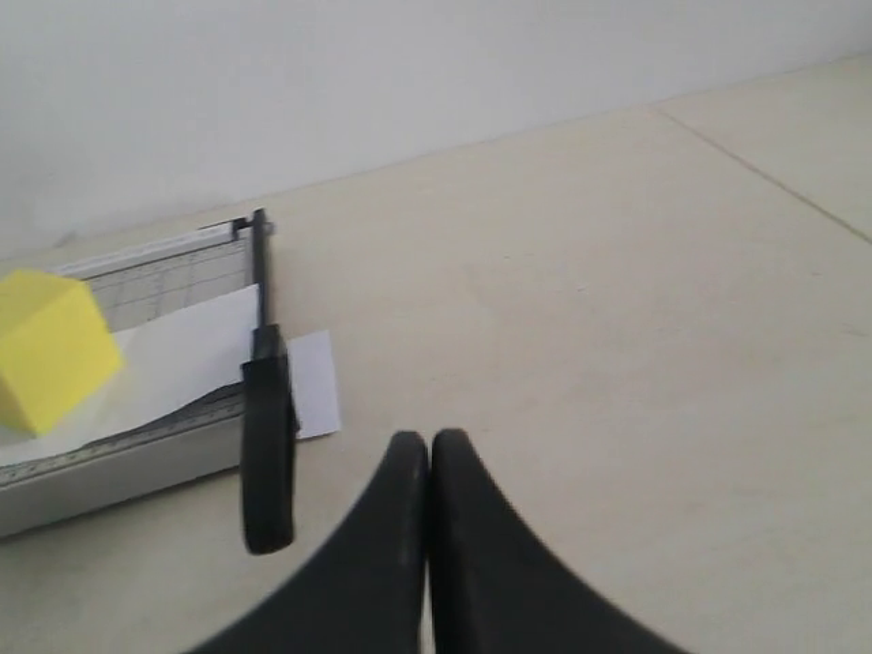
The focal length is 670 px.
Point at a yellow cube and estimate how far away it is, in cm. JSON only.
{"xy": [59, 350], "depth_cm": 37.4}
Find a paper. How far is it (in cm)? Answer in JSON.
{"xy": [183, 354], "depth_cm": 41.3}
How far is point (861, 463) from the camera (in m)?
0.319
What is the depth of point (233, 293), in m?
0.457
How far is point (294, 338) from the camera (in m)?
0.471
